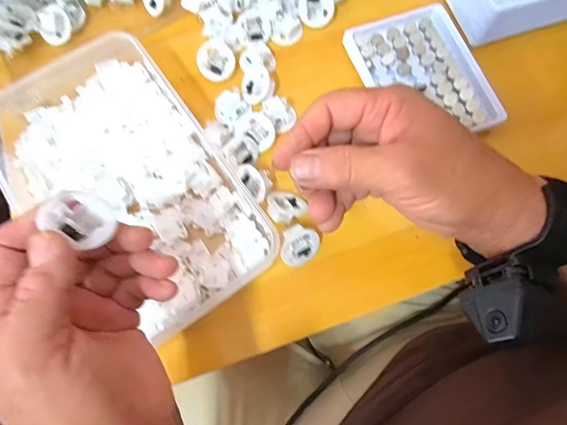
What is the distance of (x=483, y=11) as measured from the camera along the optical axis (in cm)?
33.7

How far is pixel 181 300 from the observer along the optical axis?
11.47 inches

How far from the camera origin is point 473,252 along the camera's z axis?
23.9 cm

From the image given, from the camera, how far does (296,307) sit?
307 millimetres

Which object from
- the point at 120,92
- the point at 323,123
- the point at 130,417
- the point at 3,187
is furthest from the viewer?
the point at 120,92

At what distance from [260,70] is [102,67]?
0.135m

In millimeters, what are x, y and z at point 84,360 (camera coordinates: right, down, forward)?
(-79, 59, 155)

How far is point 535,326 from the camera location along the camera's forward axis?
19.4cm

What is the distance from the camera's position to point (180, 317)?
289mm

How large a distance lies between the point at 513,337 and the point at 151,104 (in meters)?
0.309

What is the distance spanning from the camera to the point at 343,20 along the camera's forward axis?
39.3cm

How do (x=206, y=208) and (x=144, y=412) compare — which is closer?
(x=144, y=412)

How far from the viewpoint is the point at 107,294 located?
0.210m

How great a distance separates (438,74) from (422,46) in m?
0.033

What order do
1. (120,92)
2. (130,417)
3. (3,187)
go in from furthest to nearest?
(120,92)
(3,187)
(130,417)

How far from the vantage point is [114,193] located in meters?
0.312

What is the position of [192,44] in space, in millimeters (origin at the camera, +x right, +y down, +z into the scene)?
(-87, -160, 374)

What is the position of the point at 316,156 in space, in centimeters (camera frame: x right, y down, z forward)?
(1.7, -3.0, 20.7)

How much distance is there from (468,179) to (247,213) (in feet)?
0.553

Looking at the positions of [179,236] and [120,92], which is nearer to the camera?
[179,236]

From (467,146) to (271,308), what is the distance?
0.184m

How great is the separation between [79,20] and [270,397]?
0.396 meters

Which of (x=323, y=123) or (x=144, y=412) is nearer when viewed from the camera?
(x=144, y=412)
